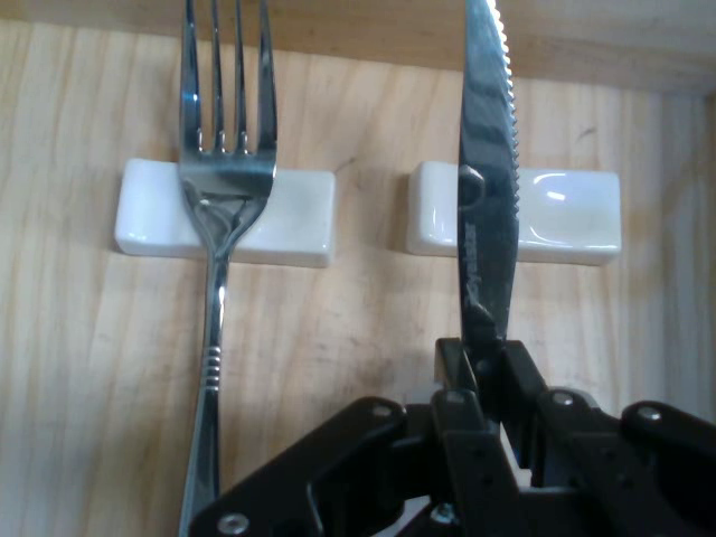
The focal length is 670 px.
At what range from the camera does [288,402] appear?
9.19 inches

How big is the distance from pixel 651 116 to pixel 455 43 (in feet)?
0.279

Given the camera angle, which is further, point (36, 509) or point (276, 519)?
point (36, 509)

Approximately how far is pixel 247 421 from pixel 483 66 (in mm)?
140

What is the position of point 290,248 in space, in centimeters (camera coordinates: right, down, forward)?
(-2.4, -0.6, 23.4)

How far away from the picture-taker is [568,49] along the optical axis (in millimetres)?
250

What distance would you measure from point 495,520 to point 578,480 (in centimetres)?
2.3

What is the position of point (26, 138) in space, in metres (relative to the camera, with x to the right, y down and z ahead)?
(-0.123, -0.048, 0.253)

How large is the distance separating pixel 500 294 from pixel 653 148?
0.438ft

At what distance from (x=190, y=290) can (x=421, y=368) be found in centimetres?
8.7

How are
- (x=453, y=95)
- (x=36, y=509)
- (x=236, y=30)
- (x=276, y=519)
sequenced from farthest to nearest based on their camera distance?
1. (x=453, y=95)
2. (x=236, y=30)
3. (x=36, y=509)
4. (x=276, y=519)

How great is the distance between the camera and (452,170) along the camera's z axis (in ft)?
0.794

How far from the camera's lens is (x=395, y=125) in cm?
26.4

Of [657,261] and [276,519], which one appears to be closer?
[276,519]

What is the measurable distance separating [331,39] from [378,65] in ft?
0.075

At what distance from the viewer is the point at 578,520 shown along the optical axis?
0.104 metres

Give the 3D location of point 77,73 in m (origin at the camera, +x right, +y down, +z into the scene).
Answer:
(-0.107, -0.074, 0.261)

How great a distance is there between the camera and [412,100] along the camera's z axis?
0.876 feet

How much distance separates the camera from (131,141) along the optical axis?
25.5 cm

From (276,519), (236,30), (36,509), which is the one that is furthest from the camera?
(236,30)

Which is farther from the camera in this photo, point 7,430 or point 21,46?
point 21,46

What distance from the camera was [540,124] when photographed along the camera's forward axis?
267mm

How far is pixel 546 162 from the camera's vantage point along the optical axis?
0.263 metres
